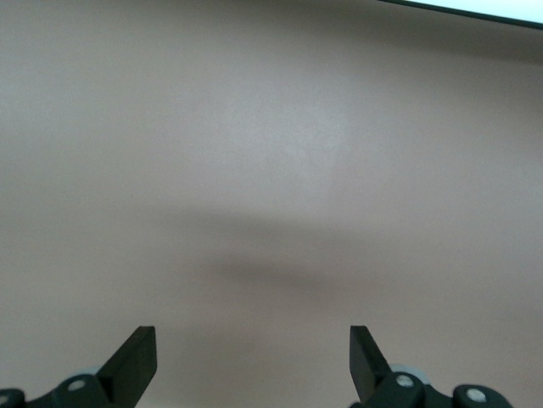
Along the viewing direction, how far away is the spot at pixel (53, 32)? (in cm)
Roughly 49.8 cm.
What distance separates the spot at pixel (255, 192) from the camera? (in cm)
Roughly 52.8 cm.
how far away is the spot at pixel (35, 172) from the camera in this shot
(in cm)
Roughly 53.1 cm.
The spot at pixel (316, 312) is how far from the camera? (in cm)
Roughly 55.0 cm.
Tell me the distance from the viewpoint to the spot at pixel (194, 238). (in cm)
Roughly 54.3 cm.
